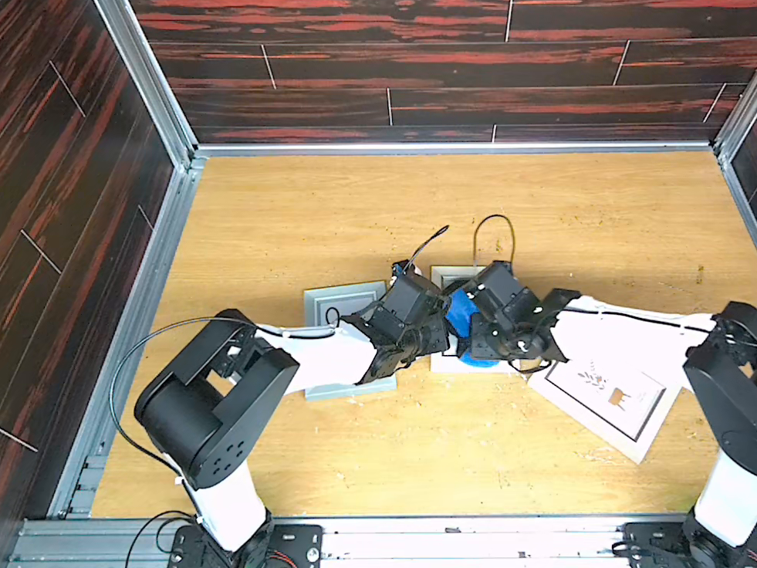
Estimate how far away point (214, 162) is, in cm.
122.8
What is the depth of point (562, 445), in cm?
85.3
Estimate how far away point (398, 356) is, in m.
0.721
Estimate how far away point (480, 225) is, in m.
0.756
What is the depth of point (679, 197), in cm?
115.4
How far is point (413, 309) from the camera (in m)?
0.738
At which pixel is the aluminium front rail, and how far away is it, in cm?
(364, 565), 74.8 cm
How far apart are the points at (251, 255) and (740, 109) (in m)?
1.017
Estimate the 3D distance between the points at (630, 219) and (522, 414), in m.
0.457
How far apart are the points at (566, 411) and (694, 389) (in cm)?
41.3
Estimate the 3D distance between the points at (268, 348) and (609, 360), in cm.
34.6
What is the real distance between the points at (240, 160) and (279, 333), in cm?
75.5
